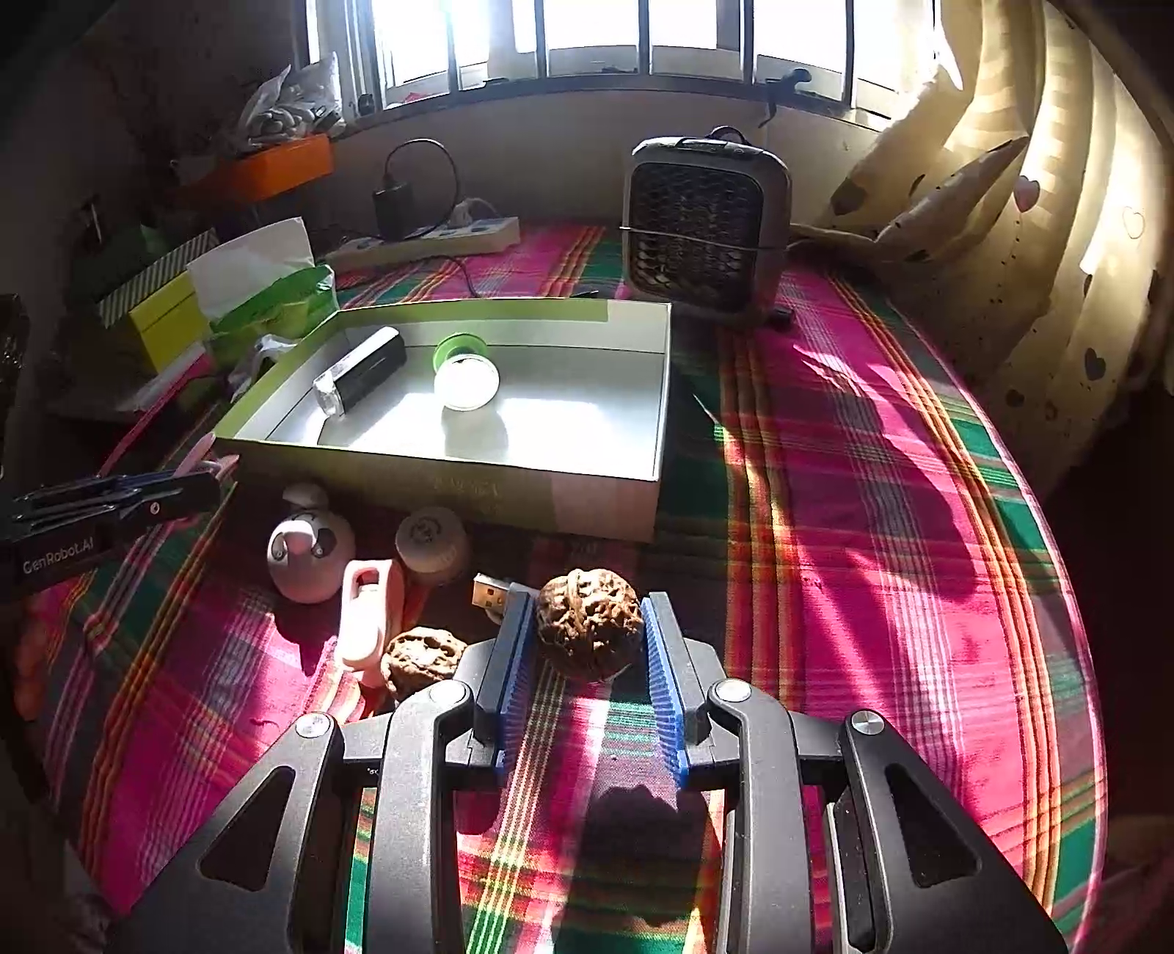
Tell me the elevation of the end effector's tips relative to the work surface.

Approx. 2.6 centimeters.

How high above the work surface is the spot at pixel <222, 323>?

Approx. 4.6 centimeters.

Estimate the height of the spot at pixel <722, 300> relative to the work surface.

Approx. 2.7 centimeters.

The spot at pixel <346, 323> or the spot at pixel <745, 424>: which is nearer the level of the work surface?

The spot at pixel <745, 424>.

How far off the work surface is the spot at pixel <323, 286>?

Approx. 4.0 centimeters.

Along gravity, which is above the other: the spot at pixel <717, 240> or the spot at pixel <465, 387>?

The spot at pixel <717, 240>.

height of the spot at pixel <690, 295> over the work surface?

Approx. 2.4 centimeters.

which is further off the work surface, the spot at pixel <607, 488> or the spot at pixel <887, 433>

The spot at pixel <607, 488>.

